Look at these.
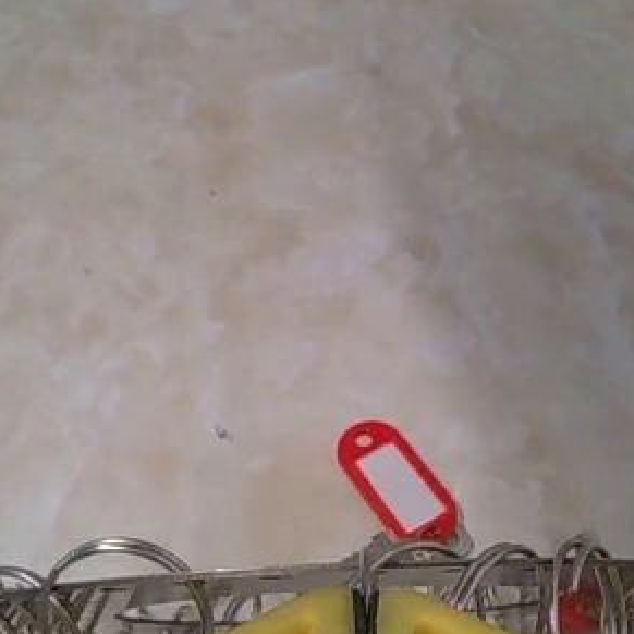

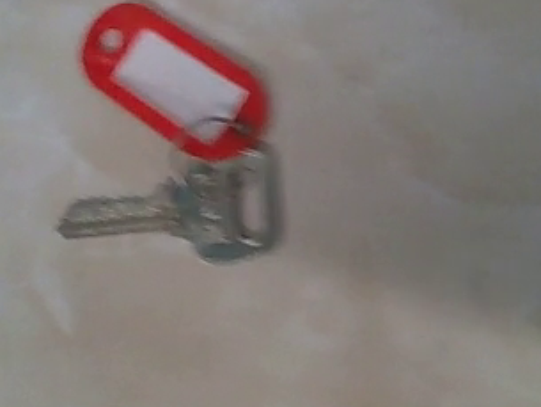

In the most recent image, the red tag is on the left.
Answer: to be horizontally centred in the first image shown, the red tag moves left.
